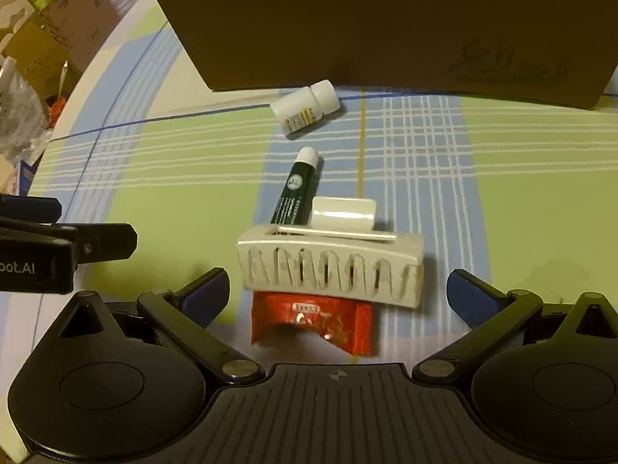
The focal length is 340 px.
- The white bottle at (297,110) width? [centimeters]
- 2.7 centimeters
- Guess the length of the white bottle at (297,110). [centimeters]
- 4.6 centimeters
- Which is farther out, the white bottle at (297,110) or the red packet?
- The white bottle
